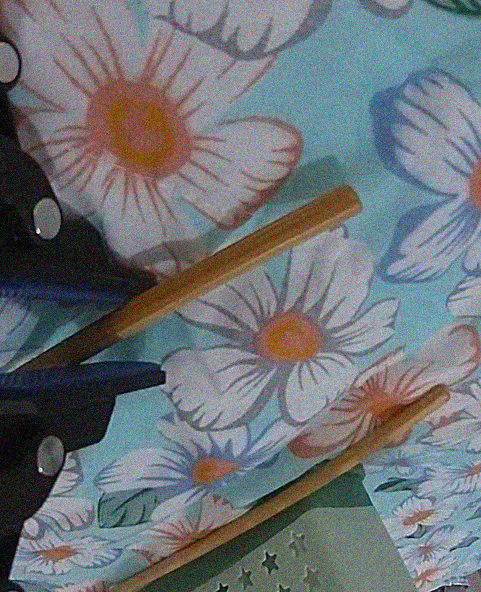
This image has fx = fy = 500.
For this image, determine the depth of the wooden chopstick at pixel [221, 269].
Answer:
Its depth is about 0.102m.
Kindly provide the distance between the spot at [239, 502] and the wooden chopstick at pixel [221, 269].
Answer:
About 0.119m.
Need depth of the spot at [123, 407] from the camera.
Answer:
Around 0.129m.
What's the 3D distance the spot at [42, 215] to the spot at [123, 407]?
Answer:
Around 0.067m.
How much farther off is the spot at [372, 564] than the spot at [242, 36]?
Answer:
Looks like 0.100m.
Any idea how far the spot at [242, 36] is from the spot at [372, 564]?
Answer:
My estimate is 0.190m.
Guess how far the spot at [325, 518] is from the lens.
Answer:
The camera is 0.184m from the spot at [325, 518].
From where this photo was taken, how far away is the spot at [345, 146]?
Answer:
Its depth is about 0.096m.
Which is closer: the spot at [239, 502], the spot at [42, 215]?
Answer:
Looks like the spot at [42, 215].
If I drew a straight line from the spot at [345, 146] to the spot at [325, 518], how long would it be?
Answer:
approx 0.148m
